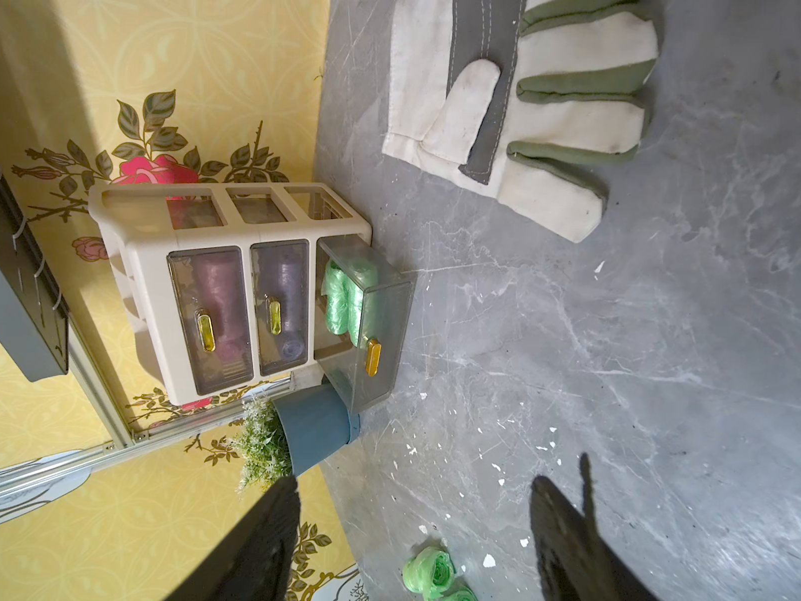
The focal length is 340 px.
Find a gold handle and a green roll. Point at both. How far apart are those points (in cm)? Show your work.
Gold handle: at (203, 318), depth ≈ 35.7 cm
Green roll: at (426, 572), depth ≈ 43.1 cm
Difference in the image plane ≈ 38.9 cm
Depth difference = 43.1 − 35.7 = 7.4 cm
Straight-line distance = √(difference in the image plane² + depth difference²) = √(38.9² + 7.4²) = 39.6 cm
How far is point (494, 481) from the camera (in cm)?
34.4
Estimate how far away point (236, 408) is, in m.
0.979
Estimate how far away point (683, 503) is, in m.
0.207
